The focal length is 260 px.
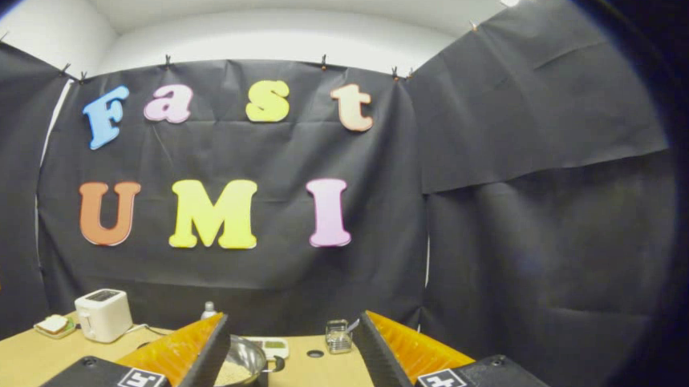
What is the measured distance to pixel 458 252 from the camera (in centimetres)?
92.4

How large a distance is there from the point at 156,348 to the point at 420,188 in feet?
3.916

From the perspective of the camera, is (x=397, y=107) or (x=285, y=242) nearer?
(x=285, y=242)

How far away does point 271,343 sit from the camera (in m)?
0.705

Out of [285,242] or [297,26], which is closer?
[285,242]

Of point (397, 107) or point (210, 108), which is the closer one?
point (210, 108)

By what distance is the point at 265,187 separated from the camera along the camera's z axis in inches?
41.17

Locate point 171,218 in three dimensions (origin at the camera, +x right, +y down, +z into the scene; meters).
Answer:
(-0.696, 0.102, 0.872)

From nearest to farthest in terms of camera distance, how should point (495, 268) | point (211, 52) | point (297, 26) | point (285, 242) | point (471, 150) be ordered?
point (495, 268), point (471, 150), point (285, 242), point (211, 52), point (297, 26)

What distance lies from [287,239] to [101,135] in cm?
109.7

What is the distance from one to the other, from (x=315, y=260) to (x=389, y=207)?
0.412m

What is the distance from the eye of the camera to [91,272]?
2.146ft

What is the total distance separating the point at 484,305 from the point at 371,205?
2.192 feet

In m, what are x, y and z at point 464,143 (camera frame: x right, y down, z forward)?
(0.486, -0.230, 0.933)

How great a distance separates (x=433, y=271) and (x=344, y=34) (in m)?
1.783

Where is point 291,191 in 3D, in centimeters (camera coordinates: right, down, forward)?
(-22.0, -0.9, 106.5)

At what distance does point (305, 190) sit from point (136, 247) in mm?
785

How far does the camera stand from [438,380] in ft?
0.210

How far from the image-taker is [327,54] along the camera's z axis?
1364 millimetres

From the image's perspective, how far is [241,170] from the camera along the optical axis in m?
1.031

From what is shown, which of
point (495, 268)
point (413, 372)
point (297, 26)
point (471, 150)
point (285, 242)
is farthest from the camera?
point (297, 26)

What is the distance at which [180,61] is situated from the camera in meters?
1.076

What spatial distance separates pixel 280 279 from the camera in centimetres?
95.1
